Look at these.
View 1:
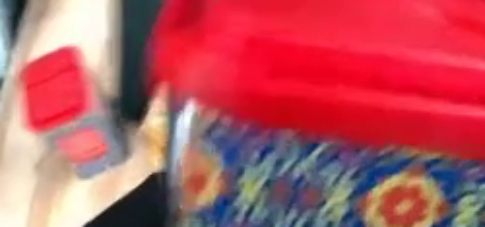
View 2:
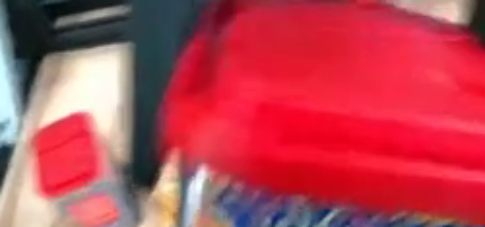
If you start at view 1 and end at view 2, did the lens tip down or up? Up.
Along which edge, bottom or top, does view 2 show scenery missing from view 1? Top.
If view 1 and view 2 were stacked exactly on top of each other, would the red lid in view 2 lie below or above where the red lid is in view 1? Below.
